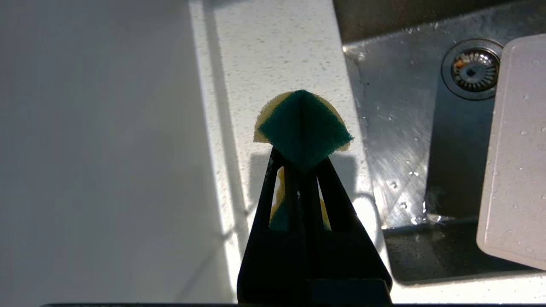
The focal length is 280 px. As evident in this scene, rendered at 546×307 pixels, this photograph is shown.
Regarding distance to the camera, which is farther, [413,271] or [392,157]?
[392,157]

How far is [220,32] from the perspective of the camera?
0.393 m

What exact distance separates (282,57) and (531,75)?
11.33 inches

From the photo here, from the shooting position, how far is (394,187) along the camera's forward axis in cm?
52.5

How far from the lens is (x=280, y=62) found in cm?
36.9

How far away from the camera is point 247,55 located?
1.250 feet

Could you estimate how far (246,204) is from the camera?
0.356 meters

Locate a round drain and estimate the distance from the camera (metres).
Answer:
(473,68), 0.524 metres

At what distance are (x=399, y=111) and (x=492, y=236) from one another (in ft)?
0.965

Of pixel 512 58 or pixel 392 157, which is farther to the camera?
pixel 392 157

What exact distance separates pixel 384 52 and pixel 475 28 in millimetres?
172

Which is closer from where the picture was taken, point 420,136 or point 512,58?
point 512,58

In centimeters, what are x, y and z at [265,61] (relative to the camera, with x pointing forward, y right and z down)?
(37.4, -1.1, -13.0)

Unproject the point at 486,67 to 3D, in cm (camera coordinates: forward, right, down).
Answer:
(52.0, 40.5, -17.2)

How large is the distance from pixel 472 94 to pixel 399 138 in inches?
6.24

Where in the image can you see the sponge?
[303,128]

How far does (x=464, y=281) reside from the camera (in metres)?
0.297

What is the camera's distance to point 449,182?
50.9 centimetres

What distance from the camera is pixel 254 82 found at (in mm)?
375
